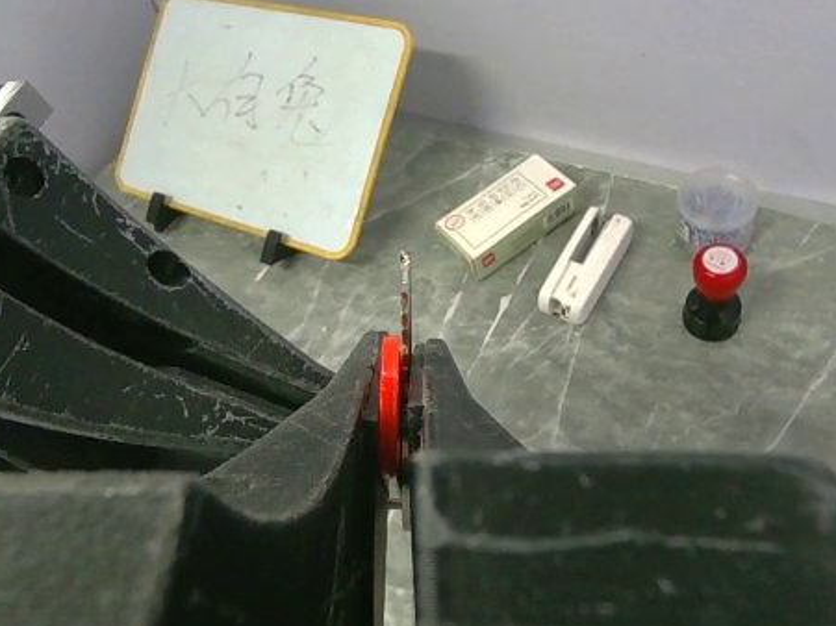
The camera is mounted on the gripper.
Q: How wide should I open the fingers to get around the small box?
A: ~6.2 centimeters
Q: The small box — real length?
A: ~11.4 centimeters
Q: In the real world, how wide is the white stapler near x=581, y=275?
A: ~4.2 centimeters
